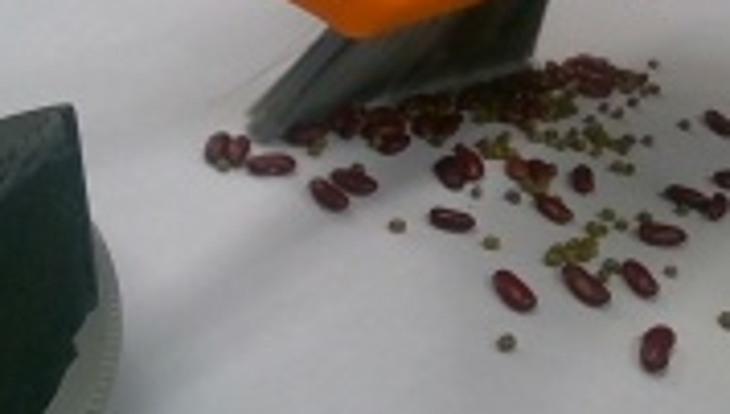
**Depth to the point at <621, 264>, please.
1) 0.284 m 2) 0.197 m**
1) 0.284 m

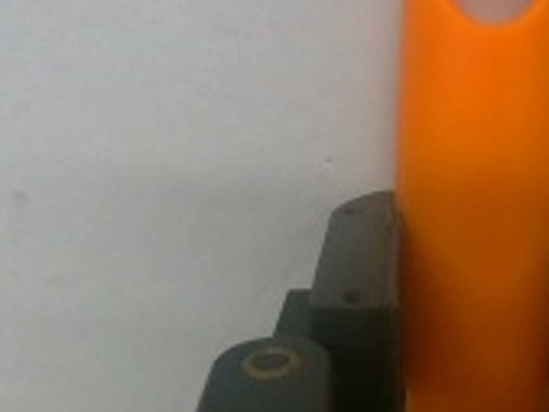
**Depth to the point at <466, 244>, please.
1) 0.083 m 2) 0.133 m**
1) 0.083 m

